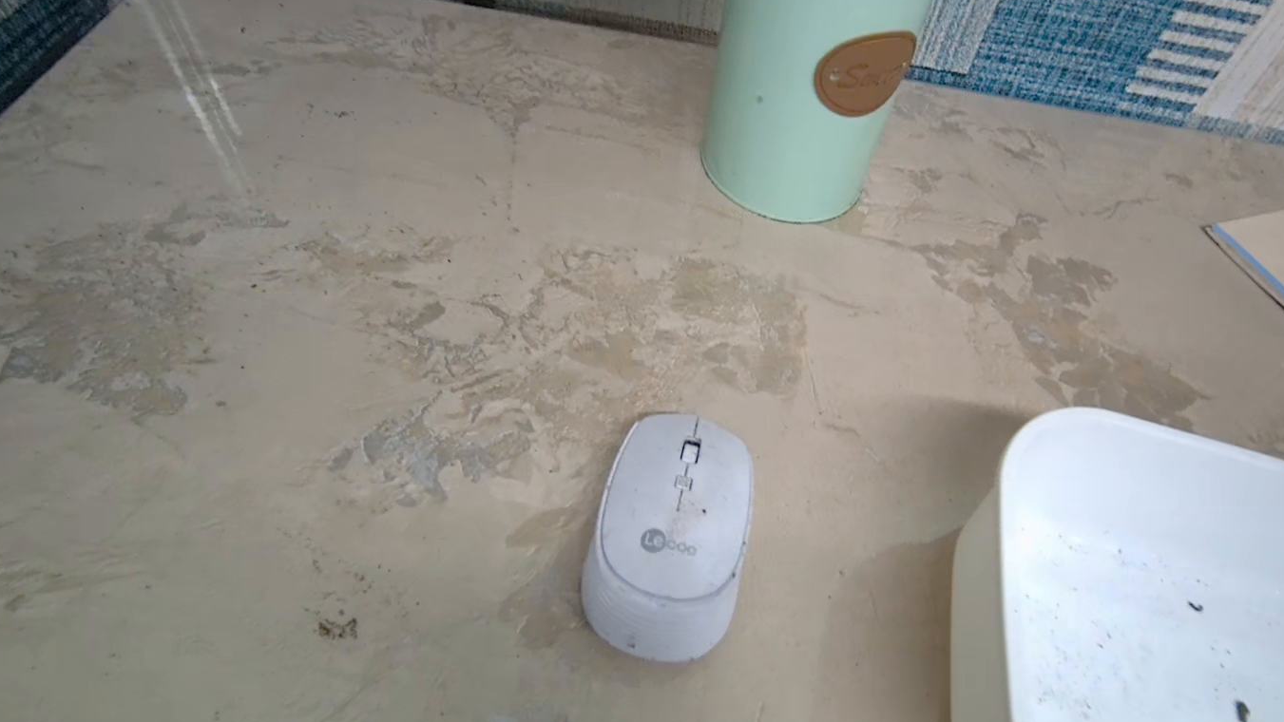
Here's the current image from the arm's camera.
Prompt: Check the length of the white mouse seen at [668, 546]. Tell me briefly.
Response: Lengthwise, the white mouse seen at [668, 546] comes in at around 9.1 centimetres.

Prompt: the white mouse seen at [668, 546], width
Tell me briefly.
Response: The span of the white mouse seen at [668, 546] from edge to edge is 5.5 centimetres.

